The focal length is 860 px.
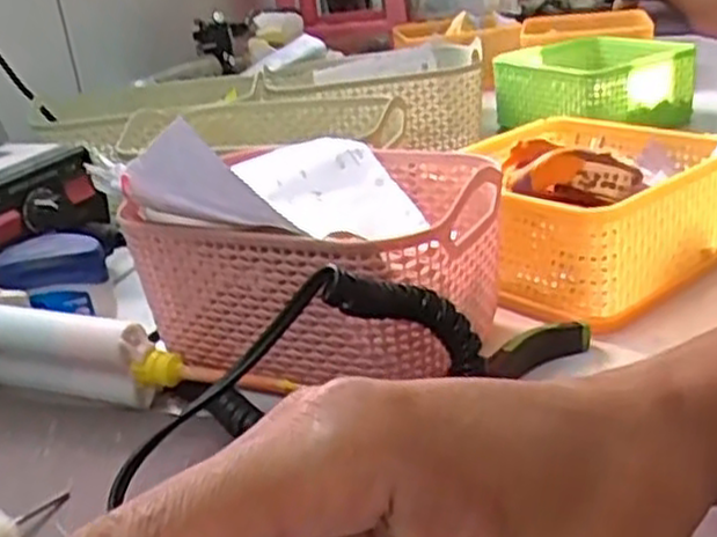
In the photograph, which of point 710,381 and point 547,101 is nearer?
point 710,381

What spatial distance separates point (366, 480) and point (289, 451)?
0.047 feet

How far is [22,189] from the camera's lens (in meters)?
0.51

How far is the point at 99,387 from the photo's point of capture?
39.6 cm

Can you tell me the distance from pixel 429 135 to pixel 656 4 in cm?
81.0

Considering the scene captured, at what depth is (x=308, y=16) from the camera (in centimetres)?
119.4

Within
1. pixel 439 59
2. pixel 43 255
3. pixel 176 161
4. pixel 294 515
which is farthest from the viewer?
pixel 439 59

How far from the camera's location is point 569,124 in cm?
52.9

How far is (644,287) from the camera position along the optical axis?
0.42 meters

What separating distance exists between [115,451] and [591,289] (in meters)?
0.23

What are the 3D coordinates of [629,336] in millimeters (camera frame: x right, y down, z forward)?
(128, 32, 405)

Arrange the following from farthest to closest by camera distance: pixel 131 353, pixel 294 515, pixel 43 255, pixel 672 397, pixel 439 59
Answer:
1. pixel 439 59
2. pixel 43 255
3. pixel 131 353
4. pixel 672 397
5. pixel 294 515

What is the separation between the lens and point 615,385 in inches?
7.64

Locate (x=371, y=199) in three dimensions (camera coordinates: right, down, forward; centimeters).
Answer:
(0.6, -3.4, 42.9)

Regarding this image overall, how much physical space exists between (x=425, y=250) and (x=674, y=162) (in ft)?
0.75

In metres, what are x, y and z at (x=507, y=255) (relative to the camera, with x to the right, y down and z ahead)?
(0.076, -0.007, 0.437)

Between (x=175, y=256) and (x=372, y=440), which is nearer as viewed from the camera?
(x=372, y=440)

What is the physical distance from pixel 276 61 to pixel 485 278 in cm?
57.8

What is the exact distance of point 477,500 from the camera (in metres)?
0.15

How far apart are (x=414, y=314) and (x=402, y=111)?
0.733 ft

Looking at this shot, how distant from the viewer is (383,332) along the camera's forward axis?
0.35 metres

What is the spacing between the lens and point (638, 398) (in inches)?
7.57

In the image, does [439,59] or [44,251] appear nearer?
[44,251]
